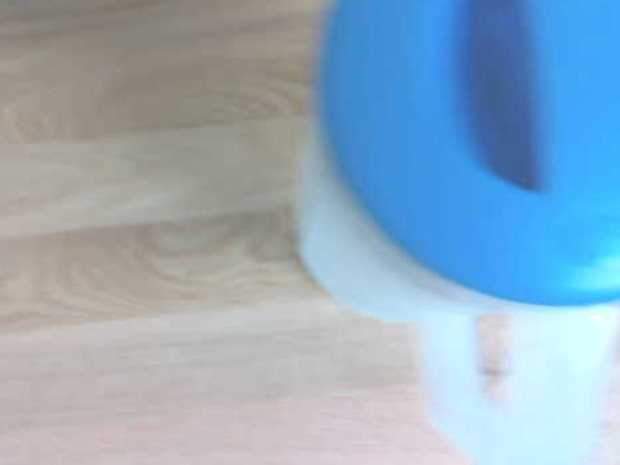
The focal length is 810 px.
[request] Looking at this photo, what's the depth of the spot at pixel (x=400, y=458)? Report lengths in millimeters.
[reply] ~423 mm
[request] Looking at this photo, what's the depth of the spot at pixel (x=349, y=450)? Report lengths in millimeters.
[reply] ~423 mm
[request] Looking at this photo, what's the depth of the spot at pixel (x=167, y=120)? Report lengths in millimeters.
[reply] ~441 mm
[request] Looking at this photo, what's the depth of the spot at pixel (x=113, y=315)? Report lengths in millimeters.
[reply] ~425 mm
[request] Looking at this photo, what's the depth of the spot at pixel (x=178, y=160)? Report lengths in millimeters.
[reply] ~438 mm
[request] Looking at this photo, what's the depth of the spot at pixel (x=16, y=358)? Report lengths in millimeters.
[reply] ~419 mm
